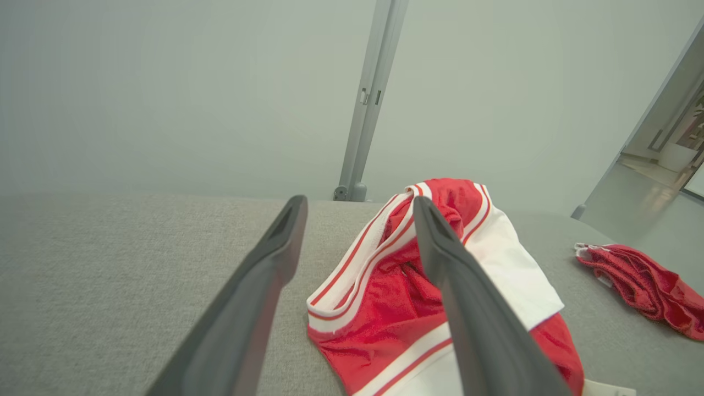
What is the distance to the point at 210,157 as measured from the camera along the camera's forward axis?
62.4 cm

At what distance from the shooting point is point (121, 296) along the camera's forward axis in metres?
0.211

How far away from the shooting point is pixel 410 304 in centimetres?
22.4

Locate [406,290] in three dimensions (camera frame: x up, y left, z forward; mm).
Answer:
(-87, -46, 229)

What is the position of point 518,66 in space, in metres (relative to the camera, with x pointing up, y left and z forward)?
(0.326, -0.442, 0.700)

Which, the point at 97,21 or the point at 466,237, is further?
the point at 97,21

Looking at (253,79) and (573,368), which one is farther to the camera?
(253,79)

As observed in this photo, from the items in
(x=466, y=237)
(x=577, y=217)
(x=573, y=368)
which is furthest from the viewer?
(x=577, y=217)

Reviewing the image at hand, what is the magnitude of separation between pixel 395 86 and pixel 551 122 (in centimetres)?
53.8

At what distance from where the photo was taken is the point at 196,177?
638 mm

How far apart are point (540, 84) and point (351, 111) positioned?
21.72 inches

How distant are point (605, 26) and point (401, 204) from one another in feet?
2.962

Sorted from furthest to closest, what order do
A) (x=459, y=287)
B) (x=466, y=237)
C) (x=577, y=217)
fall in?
(x=577, y=217) > (x=466, y=237) > (x=459, y=287)

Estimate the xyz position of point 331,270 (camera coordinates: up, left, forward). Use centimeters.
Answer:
(-8.7, 2.2, 28.3)

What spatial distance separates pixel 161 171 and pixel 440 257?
28.01 inches

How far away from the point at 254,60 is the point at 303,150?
22.4cm

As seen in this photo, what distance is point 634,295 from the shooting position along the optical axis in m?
0.326

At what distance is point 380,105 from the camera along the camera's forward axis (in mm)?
675

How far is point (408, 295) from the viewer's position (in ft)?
0.747

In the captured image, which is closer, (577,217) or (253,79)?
(253,79)

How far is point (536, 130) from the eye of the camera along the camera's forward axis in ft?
2.694

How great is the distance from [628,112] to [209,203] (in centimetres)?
126.1

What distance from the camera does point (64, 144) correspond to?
1.746 feet
